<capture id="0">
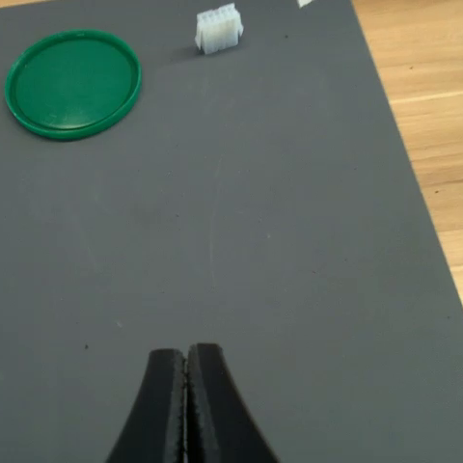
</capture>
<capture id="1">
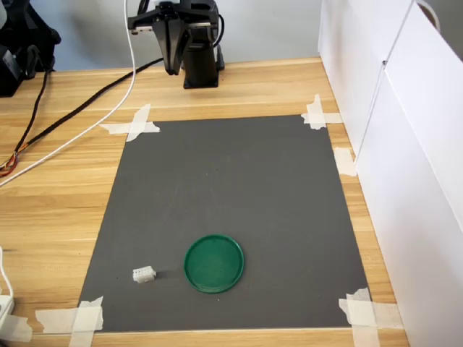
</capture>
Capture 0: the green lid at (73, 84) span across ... 0.088 m
